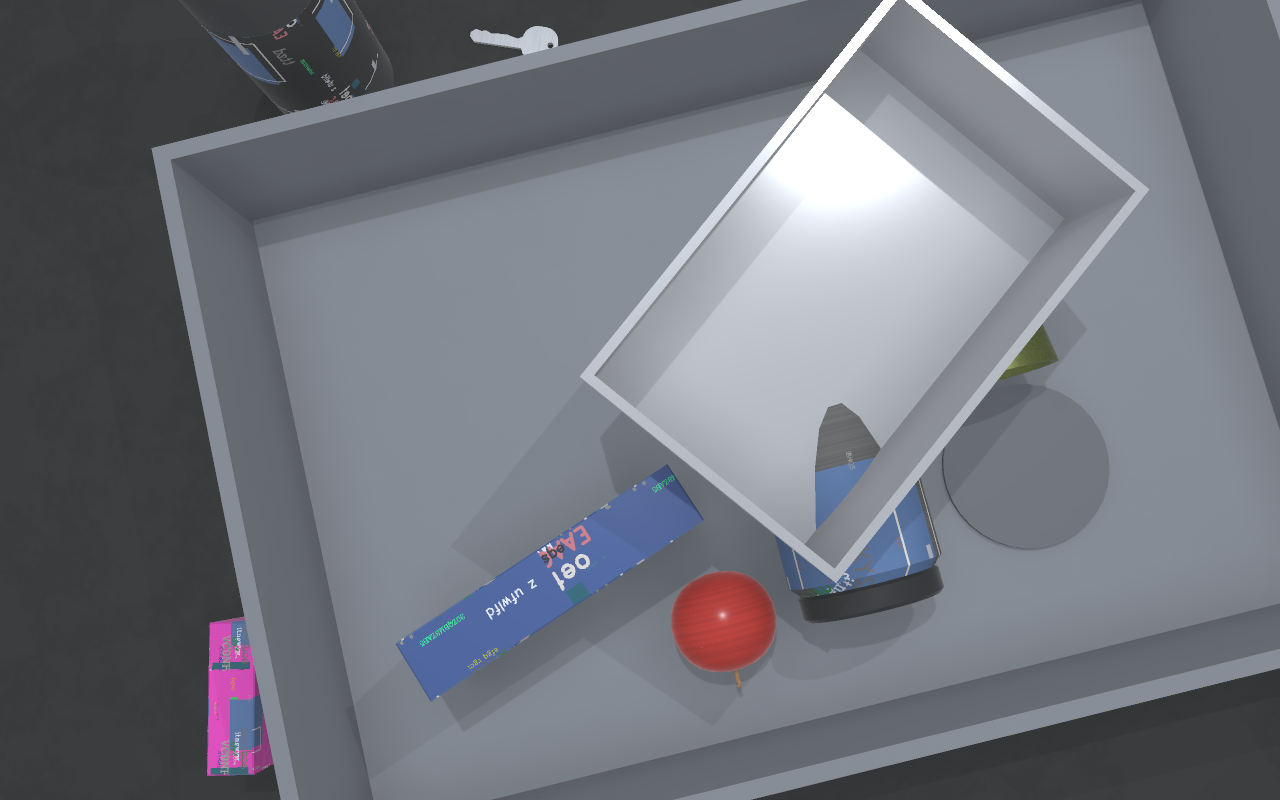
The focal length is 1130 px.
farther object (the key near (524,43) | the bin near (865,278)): key
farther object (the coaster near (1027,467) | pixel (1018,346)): coaster near (1027,467)
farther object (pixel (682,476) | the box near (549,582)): pixel (682,476)
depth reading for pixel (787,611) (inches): 26.6
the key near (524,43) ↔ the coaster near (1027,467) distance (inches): 16.2
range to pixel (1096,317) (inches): 27.2
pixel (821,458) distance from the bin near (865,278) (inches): 3.9
